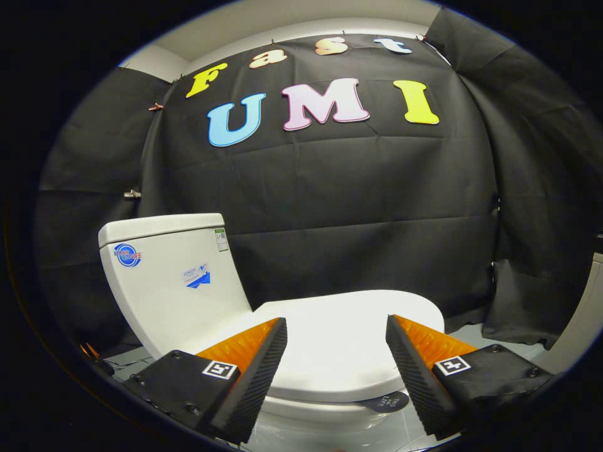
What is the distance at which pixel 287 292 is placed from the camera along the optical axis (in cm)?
80.4

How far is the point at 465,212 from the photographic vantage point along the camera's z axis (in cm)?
63.5

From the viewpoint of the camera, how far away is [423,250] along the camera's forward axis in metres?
0.685

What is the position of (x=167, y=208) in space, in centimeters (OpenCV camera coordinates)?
(-71.5, -11.0, 91.5)

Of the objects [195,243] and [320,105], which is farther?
[320,105]

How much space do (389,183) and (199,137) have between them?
93.7 cm

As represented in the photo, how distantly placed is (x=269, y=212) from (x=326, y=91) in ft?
2.168

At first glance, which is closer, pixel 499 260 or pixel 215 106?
pixel 499 260

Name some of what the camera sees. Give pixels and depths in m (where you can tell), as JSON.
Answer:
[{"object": "small dark tag", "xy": [386, 401]}, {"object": "white tank", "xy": [173, 282], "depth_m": 0.349}, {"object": "pale floor", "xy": [331, 435]}, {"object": "bowl", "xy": [318, 411]}, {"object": "light grey panel", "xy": [588, 314]}]

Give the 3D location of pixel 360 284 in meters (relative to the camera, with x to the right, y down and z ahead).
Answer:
(0.224, 0.262, 0.742)

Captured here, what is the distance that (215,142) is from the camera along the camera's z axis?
0.844 metres

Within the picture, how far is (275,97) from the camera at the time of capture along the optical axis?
2.547 ft

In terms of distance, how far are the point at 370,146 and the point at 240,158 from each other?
1.745ft

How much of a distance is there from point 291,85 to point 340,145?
0.469m

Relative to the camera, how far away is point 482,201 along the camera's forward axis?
1.999 feet

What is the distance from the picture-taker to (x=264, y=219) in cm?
80.5

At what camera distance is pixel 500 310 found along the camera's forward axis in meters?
0.498
